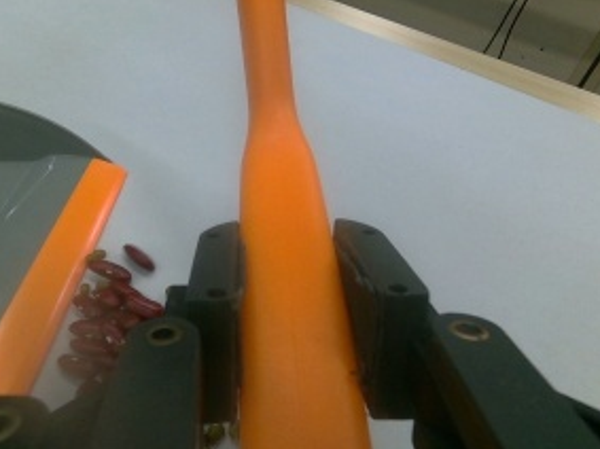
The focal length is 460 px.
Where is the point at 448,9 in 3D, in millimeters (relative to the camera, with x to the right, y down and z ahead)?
(394, -580, 1302)

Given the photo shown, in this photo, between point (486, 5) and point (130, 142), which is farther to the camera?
point (486, 5)

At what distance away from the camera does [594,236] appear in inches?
9.26

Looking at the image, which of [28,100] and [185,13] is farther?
[185,13]

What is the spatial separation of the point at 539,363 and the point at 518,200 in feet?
0.319

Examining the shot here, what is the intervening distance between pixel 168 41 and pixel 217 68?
52 millimetres

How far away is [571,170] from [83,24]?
333 millimetres

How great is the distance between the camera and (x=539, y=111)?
32.1cm

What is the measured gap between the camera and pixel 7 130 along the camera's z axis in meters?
0.207

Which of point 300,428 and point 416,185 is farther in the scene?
point 416,185

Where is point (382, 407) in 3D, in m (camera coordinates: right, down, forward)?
(0.014, 0.031, 0.079)

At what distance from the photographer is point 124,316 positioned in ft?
0.501

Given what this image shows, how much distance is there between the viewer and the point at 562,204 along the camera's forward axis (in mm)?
250

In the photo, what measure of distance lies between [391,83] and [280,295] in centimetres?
26.4

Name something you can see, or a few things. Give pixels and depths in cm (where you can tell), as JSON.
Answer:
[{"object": "orange brush handle", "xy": [289, 327], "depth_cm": 8.3}, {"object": "lip", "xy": [45, 286]}]

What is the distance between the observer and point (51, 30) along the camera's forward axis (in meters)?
0.309

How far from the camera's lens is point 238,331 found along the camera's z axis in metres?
0.078

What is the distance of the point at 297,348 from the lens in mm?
81
